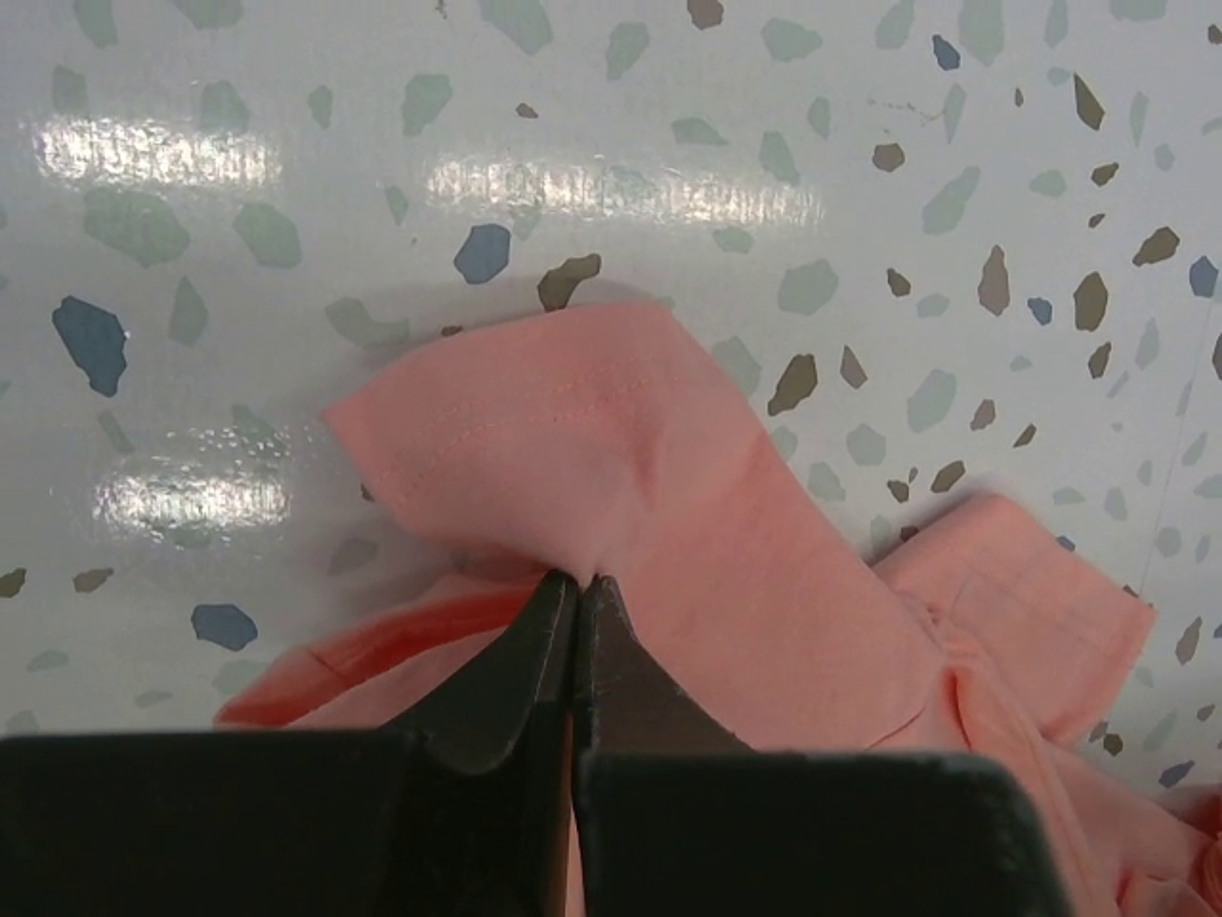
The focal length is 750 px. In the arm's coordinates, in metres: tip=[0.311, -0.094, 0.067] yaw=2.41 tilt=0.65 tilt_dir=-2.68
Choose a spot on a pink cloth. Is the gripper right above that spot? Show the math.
Pink cloth: pixel (579, 440)
Going straight down, the gripper lands at: (531, 504)
Offset right in the image ≈ 0.009 m
Offset up in the image ≈ 0.021 m
Image right, in the arm's axes = (cos(yaw), sin(yaw)) = (cos(2.41), sin(2.41)) = (-0.744, 0.668)
Image up, in the arm's axes = (-sin(yaw), cos(yaw)) = (-0.668, -0.744)
Move = offset right · image right + offset up · image up = 0.009 · (-0.744, 0.668) + 0.021 · (-0.668, -0.744) = (-0.021, -0.010) m
New position = tip + move = (0.311, -0.094) + (-0.021, -0.010) = (0.290, -0.104) m
Length of the move = √((-0.021)² + (-0.010)²) = 0.023 m
Lined up (within 0.02 m)? 0.023 ≥ 0.02, so no
